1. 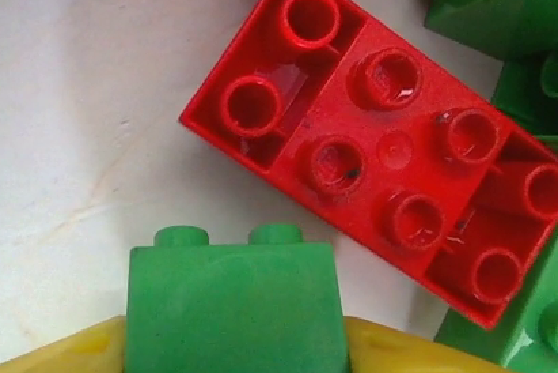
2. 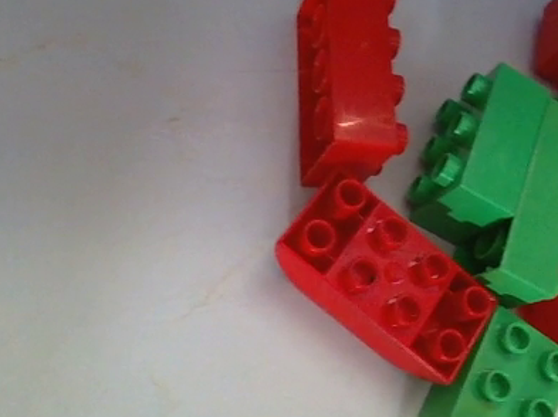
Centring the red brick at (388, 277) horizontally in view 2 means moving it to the left.
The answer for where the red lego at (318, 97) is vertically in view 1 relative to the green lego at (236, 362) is up.
